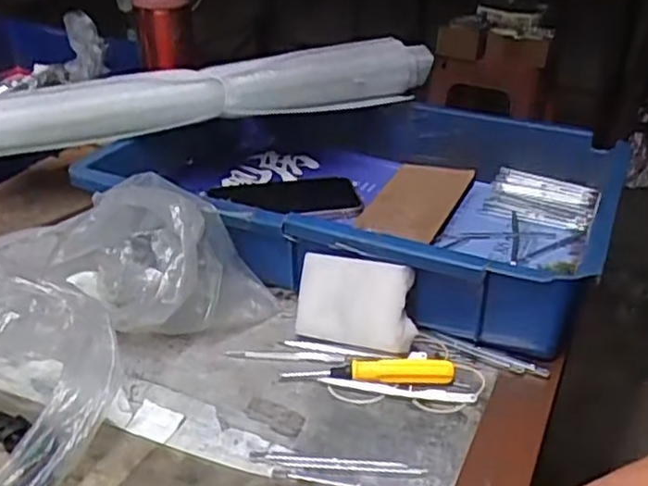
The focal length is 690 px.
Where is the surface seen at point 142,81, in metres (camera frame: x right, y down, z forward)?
(-0.161, -0.143, 0.612)

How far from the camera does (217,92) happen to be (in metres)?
0.634

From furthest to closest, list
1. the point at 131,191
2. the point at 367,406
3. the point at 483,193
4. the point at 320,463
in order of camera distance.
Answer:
1. the point at 483,193
2. the point at 131,191
3. the point at 367,406
4. the point at 320,463

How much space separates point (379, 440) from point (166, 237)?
0.215 metres

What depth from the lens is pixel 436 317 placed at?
49.7cm

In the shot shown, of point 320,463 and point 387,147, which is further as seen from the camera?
point 387,147

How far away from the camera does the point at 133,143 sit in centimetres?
62.3

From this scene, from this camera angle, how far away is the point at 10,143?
22.63 inches

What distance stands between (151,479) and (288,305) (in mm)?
181

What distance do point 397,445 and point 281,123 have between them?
1.255 ft

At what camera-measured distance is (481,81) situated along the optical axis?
161.7 cm

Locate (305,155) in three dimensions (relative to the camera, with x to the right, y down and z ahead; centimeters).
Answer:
(-2.0, -9.5, 74.6)

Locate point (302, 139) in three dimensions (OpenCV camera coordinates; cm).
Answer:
(-2.3, -11.0, 73.1)

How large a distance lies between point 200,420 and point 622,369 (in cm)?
110.4

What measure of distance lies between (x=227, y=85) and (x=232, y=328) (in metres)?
0.243

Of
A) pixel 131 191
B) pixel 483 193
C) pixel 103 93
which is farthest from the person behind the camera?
pixel 483 193

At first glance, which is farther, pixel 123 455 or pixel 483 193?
pixel 483 193

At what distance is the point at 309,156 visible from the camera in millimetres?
743

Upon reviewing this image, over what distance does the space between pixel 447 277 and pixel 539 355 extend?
8.7 cm

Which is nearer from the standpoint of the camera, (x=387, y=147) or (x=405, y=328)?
(x=405, y=328)

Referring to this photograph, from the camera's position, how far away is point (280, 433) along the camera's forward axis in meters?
0.429

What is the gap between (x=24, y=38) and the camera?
91.5 centimetres

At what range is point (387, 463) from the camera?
1.327 feet
